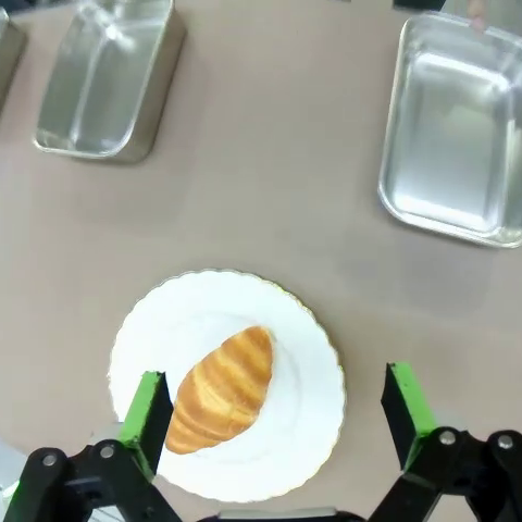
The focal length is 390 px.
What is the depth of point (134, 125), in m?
0.310
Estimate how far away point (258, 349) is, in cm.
31.3
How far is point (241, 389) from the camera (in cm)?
30.4
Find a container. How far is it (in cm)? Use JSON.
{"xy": [462, 132], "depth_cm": 30.1}
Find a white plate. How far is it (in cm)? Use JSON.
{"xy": [311, 420], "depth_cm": 31.8}
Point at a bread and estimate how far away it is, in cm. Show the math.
Position in the image: (222, 389)
Opposite edges: (182, 379), (264, 403)
Size in the image = √((264 - 182)² + (403 - 379)²) = 85 px
Actual size ≈ 7.1 cm
Distance = focal length × actual size / size in the image = 390 × 7.1 / 85 = 32.6 cm
